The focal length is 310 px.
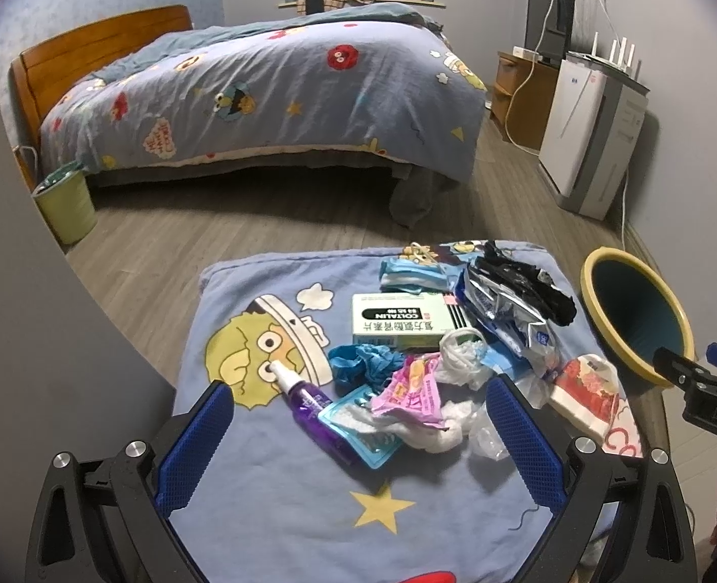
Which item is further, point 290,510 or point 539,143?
point 539,143

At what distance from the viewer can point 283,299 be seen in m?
0.376

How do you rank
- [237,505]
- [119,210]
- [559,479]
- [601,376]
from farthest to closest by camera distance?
[119,210] > [601,376] > [237,505] > [559,479]

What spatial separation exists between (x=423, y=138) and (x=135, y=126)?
984 millimetres

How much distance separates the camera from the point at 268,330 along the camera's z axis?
348mm

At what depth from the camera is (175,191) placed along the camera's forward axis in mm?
1017

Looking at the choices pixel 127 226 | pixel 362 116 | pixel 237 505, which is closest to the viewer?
pixel 237 505

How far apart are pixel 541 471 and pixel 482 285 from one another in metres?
0.261

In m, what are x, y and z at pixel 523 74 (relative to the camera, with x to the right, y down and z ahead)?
(0.828, -1.098, 1.120)

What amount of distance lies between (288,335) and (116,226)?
41.04 inches

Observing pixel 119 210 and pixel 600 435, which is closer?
pixel 600 435

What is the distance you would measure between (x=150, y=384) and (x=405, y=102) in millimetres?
735

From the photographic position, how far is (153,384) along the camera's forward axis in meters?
0.330

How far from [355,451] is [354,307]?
0.160 meters

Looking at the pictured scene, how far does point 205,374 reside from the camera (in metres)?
0.303

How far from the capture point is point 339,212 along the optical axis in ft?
2.951

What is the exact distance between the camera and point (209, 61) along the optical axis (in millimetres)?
667

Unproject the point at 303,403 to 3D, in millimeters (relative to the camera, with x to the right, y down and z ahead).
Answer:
(-50, 102, 269)

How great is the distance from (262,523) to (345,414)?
0.129m

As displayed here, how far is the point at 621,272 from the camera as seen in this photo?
0.413 metres

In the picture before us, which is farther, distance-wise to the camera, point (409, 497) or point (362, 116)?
point (362, 116)

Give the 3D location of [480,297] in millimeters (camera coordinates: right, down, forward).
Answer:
(127, 6, 307)

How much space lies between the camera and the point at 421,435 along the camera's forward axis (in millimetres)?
228
